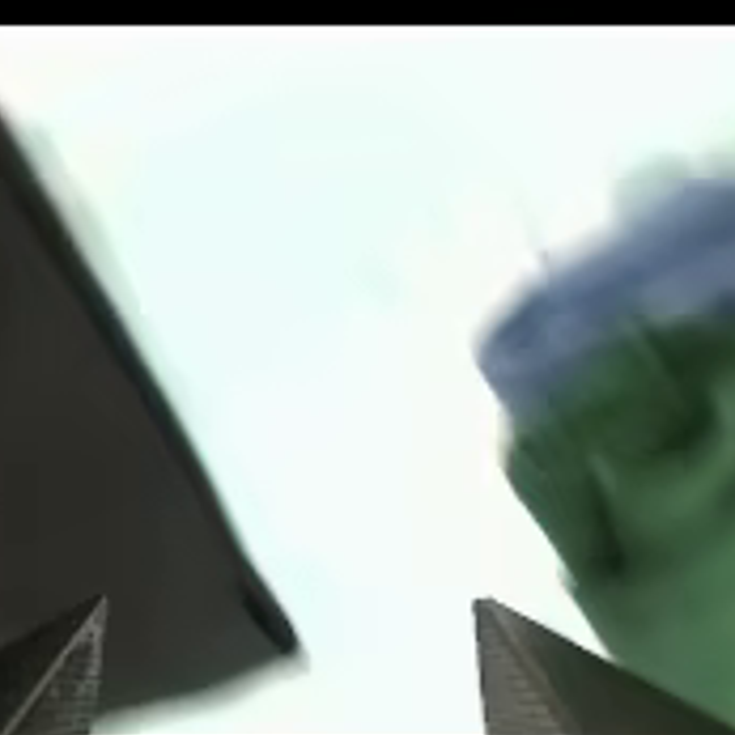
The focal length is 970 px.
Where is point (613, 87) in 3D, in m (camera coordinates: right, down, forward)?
(0.053, -0.060, 0.221)

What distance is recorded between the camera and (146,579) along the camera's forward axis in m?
0.293

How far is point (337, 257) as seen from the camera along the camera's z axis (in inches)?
9.79

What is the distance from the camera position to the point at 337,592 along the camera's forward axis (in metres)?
0.277

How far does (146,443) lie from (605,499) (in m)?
0.129

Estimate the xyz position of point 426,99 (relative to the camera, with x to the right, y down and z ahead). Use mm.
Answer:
(13, -62, 233)

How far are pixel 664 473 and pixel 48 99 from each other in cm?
18.2

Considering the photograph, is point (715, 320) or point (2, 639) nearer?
point (715, 320)

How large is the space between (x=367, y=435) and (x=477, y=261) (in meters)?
0.055

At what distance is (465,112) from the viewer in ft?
0.758

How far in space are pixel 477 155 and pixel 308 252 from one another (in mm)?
49

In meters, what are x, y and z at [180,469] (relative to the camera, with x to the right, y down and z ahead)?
(-0.054, 0.030, 0.278)

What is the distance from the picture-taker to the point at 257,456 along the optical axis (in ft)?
0.888

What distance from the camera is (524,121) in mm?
228

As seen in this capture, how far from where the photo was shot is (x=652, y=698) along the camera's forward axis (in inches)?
5.72

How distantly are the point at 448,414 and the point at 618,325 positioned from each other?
0.047 m

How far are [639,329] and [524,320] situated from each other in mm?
26

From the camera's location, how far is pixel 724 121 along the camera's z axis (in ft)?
0.711

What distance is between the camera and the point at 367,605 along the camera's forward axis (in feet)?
0.902
